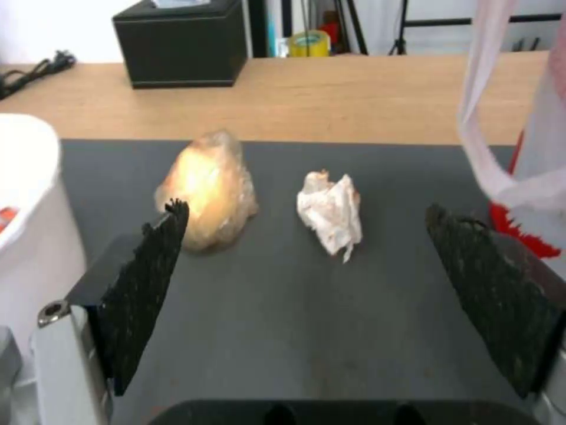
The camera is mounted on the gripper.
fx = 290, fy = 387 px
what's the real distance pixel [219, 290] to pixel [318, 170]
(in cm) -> Going straight from pixel [219, 290] to pixel [318, 170] covers 15.7 cm.
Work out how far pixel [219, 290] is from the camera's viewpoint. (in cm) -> Pixel [219, 290] sits 24.0 cm from the camera.
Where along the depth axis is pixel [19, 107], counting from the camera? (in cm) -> Pixel [19, 107] lies at roughly 50.2 cm from the camera.
